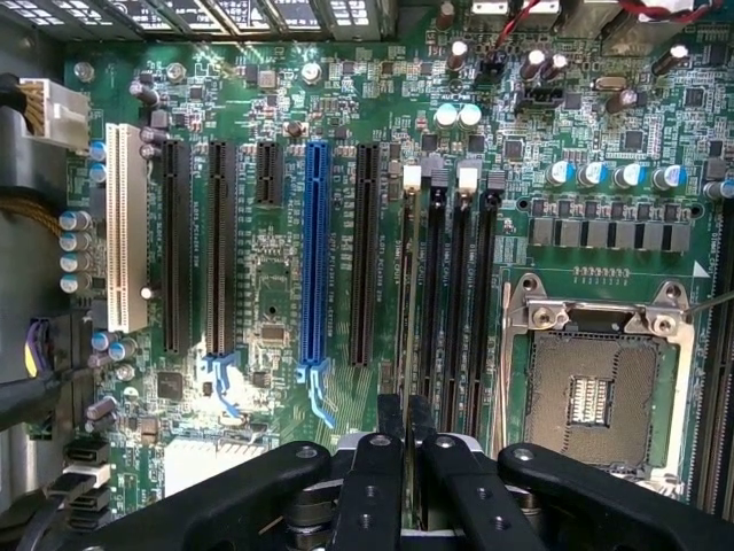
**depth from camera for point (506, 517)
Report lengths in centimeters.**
~7.7 cm

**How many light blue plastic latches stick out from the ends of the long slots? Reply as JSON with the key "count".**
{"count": 2}

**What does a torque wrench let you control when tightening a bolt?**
How tightly it is turned

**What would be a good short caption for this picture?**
Robot gripper working over a motherboard

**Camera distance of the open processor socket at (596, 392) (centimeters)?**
~18.4 cm

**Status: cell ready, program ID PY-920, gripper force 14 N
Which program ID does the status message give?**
PY-920

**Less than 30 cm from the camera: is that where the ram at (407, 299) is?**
yes

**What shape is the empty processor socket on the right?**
Roughly square

